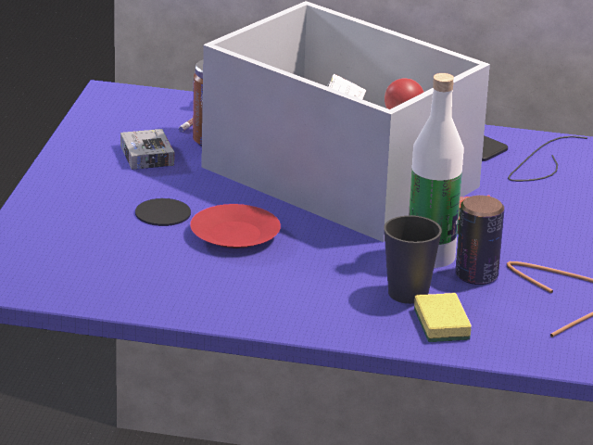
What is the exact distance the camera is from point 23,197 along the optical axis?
3431 millimetres

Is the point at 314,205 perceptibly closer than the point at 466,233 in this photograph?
No

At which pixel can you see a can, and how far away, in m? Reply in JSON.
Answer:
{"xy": [479, 239], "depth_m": 3.192}

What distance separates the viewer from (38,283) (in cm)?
319.0

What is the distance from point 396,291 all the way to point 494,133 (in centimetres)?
62.2

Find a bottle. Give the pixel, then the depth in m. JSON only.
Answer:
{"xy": [438, 170], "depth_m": 3.196}

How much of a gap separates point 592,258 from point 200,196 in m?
0.637

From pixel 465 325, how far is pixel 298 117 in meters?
0.489

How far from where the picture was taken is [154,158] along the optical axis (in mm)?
3535

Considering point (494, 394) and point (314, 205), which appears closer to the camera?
point (314, 205)

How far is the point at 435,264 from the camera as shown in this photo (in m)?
3.271

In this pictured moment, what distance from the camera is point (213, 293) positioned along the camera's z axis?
3.181 metres

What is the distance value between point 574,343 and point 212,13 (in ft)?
3.859

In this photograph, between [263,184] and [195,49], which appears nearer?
[263,184]

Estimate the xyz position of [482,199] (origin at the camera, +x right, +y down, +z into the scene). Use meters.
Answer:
(0.279, -0.034, 3.213)

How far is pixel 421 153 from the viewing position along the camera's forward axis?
3.197m

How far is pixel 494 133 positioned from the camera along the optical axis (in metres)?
3.706

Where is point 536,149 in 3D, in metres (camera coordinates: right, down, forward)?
(0.409, -0.124, 3.646)

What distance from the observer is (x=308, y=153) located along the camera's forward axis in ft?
11.089
